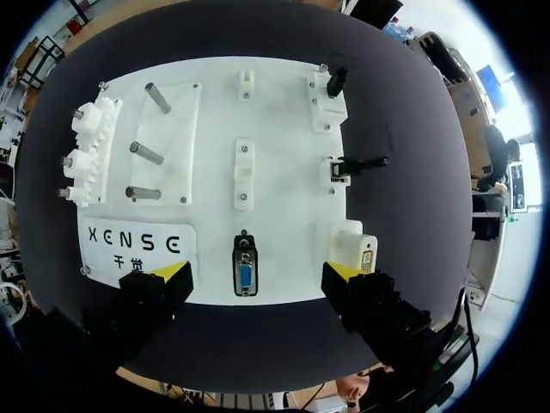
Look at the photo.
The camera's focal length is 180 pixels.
The spot at pixel (131, 218) sits 13.5 centimeters from the camera.
The spot at pixel (372, 256) has a depth from the camera of 10.1 centimeters.
The distance from the spot at pixel (209, 305) to the spot at pixel (278, 99) is 21.0 centimeters.
Looking through the camera, the spot at pixel (263, 190) is about 15.2 centimeters away.
